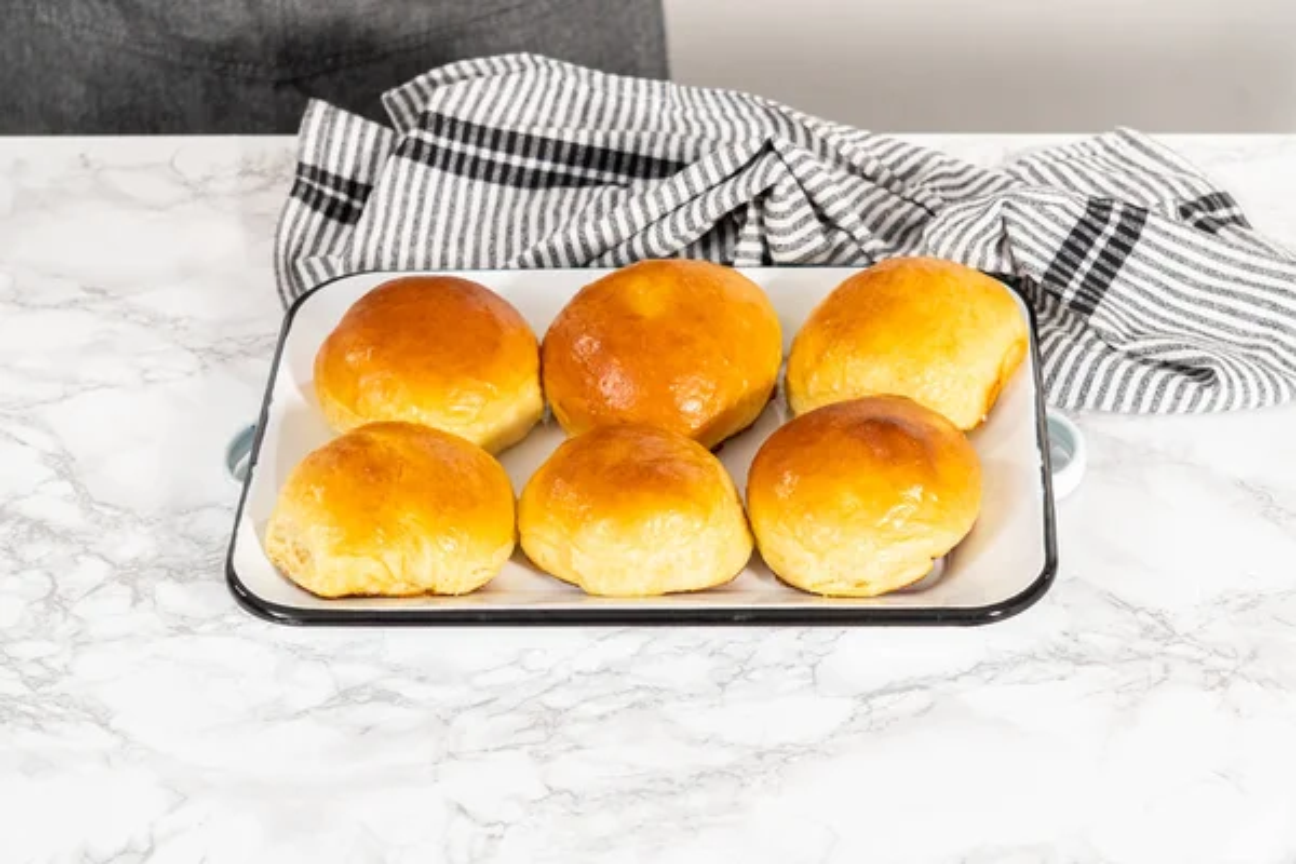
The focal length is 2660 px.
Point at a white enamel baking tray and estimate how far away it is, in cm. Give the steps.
Pixel: (752, 592)
Endpoints: (253, 469), (1050, 515)
Size in the image = √((1050 − 253)² + (515 − 469)²) = 798 px
True size ≈ 30.5 cm
Distance from the camera = focal length × true size / size in the image = 2660 × 30.5 / 798 = 101.7 cm
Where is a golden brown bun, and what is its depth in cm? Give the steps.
Pixel: (394, 515)
Endpoints: (266, 528), (513, 506)
Size in the image = √((513 − 266)² + (528 − 506)²) = 248 px
True size ≈ 9.3 cm
Distance from the camera = focal length × true size / size in the image = 2660 × 9.3 / 248 = 99.8 cm
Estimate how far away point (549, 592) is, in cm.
101.2
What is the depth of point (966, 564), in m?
1.006
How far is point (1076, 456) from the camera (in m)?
1.101
